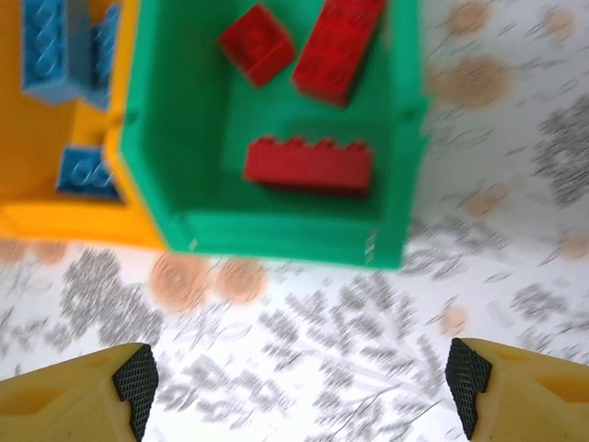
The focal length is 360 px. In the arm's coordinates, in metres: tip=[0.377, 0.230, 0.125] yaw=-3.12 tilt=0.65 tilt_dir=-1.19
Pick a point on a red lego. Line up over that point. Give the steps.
Red lego: at (259, 45)
Spot straight below the gripper: (350, 315)
Gap right in the picture ≈ -0.043 m
Gap up in the picture ≈ 0.154 m
Picture right, in the arm's axes = (cos(yaw), sin(yaw)) = (cos(-3.12), sin(-3.12)) = (-1.000, -0.022)
Picture up, in the arm's axes = (-sin(yaw), cos(yaw)) = (0.022, -1.000)
Move = gap right × picture right + gap up × picture up = -0.043 × (-1.000, -0.022) + 0.154 × (0.022, -1.000) = (0.046, -0.153) m
New position = tip + move = (0.377, 0.230) + (0.046, -0.153) = (0.423, 0.077) m
Length of the move = √(0.046² + (-0.153)²) = 0.160 m
Lined up already (within 0.02 m)? 0.160 ≥ 0.02, so no
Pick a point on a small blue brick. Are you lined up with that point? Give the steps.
Small blue brick: at (56, 25)
Spot straight below the gripper: (350, 315)
Gap right in the picture ≈ -0.162 m
Gap up in the picture ≈ 0.173 m
Picture right, in the arm's axes = (cos(yaw), sin(yaw)) = (cos(-3.12), sin(-3.12)) = (-1.000, -0.022)
Picture up, in the arm's axes = (-sin(yaw), cos(yaw)) = (0.022, -1.000)
Move = gap right × picture right + gap up × picture up = -0.162 × (-1.000, -0.022) + 0.173 × (0.022, -1.000) = (0.166, -0.169) m
New position = tip + move = (0.377, 0.230) + (0.166, -0.169) = (0.543, 0.061) m
Length of the move = √(0.166² + (-0.169)²) = 0.237 m
Lined up (within 0.02 m)? 0.237 ≥ 0.02, so no
